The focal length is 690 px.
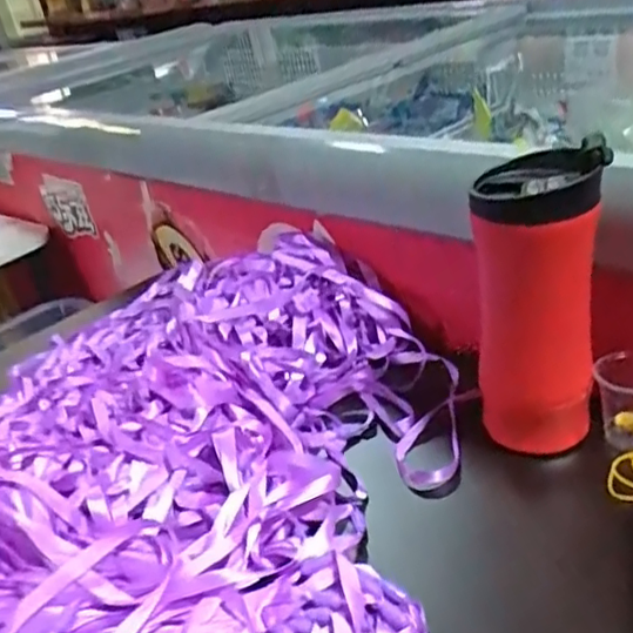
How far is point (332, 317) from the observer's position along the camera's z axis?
61.7cm

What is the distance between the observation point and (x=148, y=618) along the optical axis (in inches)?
14.38

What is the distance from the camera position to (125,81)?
182.8cm

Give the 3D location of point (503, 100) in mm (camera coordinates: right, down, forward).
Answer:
(376, -434, 1397)

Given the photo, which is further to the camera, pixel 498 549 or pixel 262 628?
pixel 498 549

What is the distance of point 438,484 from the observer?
46.7cm

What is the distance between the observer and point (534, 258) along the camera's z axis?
0.409 meters

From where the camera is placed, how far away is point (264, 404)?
20.99 inches

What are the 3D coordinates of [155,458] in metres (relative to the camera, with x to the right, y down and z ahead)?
(-0.113, 0.100, 0.482)

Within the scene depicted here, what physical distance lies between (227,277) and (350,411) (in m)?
0.204

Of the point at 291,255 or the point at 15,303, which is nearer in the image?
the point at 291,255

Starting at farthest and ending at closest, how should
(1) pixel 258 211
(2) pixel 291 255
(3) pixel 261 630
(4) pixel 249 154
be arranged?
(4) pixel 249 154 > (1) pixel 258 211 > (2) pixel 291 255 > (3) pixel 261 630

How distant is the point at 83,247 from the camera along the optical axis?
1.267 metres

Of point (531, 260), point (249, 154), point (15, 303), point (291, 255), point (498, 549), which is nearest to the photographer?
point (531, 260)

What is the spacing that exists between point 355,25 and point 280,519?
2075mm

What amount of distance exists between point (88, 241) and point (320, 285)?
739 mm

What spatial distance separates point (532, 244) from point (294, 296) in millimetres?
248

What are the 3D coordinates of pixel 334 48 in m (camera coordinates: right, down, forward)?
(0.058, -0.884, 2.300)

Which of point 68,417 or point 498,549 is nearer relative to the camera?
point 498,549

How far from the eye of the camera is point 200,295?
2.165 ft

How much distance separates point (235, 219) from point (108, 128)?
1.058 feet

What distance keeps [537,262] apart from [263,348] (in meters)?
0.252

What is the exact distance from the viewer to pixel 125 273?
47.89 inches
